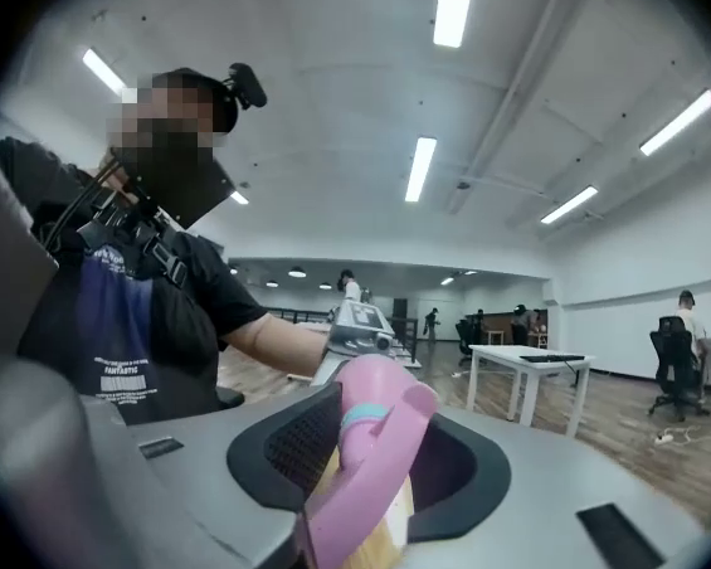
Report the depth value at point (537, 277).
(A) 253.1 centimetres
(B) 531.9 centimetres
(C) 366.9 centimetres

C

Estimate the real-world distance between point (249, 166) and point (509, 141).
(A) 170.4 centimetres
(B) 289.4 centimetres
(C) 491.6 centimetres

C

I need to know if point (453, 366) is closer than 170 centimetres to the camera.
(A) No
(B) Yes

A

